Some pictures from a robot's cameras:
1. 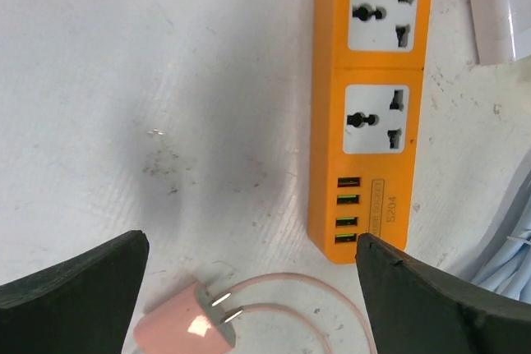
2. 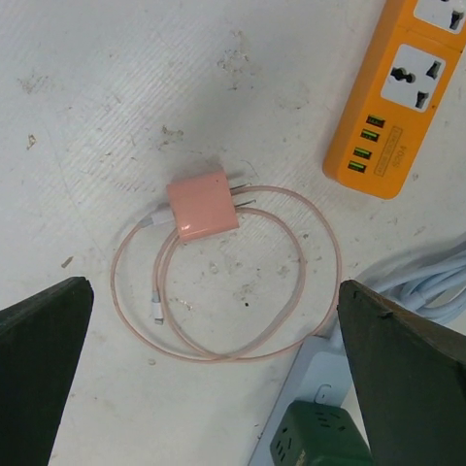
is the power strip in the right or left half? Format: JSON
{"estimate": "right"}

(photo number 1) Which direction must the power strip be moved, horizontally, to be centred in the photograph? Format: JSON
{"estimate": "left"}

